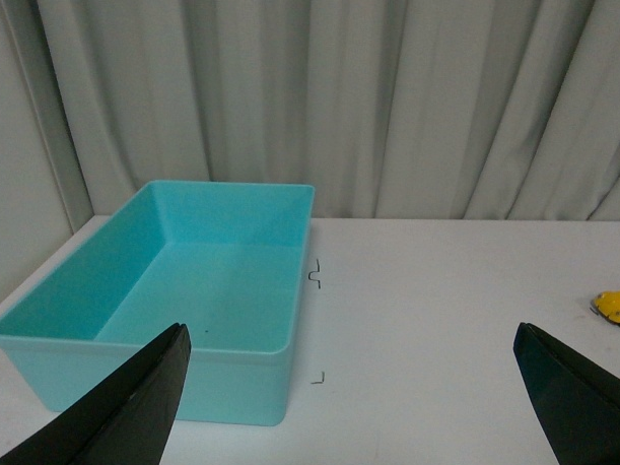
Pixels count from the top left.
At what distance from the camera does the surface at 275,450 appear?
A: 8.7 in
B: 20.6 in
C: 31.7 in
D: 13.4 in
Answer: D: 13.4 in
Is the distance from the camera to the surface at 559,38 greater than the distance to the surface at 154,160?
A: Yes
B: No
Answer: B: No
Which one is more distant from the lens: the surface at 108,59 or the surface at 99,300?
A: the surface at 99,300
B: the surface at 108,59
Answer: B: the surface at 108,59
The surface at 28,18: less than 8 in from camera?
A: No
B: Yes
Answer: A: No
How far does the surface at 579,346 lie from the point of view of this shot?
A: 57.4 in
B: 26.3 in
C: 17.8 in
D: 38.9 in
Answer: C: 17.8 in
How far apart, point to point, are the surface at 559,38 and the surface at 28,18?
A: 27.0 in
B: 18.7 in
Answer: A: 27.0 in
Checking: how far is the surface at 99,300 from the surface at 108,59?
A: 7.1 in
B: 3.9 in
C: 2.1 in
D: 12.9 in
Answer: D: 12.9 in
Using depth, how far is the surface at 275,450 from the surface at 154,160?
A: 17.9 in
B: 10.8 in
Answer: A: 17.9 in
